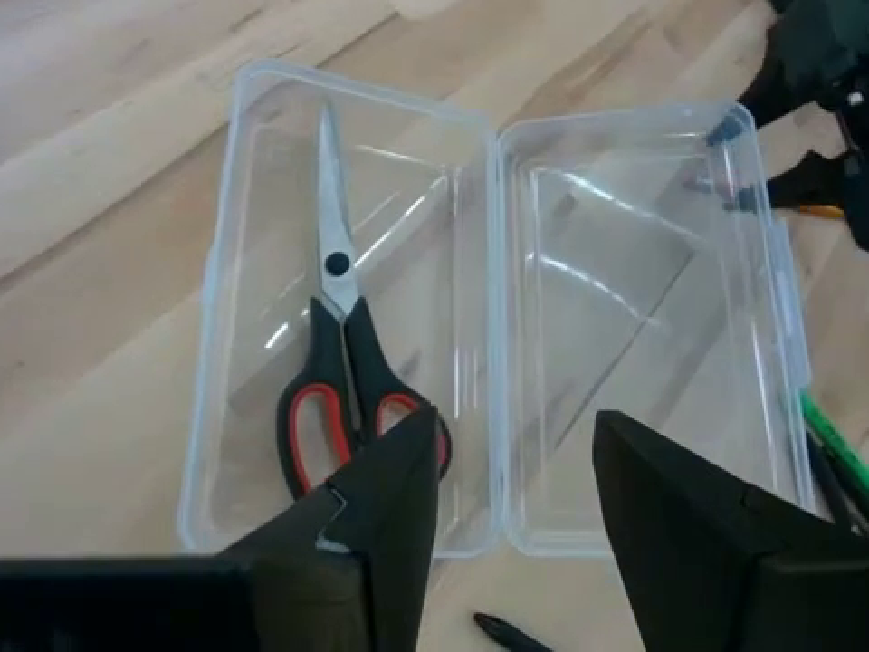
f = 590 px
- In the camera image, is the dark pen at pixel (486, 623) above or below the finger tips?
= Below
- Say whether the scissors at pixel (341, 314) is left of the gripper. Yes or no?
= Yes
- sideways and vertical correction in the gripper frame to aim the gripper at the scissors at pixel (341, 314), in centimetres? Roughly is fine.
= left 7, then down 3
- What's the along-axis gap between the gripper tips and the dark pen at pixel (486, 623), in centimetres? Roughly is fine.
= 10
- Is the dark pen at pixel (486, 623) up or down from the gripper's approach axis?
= down
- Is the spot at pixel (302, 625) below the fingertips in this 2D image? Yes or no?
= Yes
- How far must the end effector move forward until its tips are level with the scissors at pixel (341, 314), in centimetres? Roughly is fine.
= 16
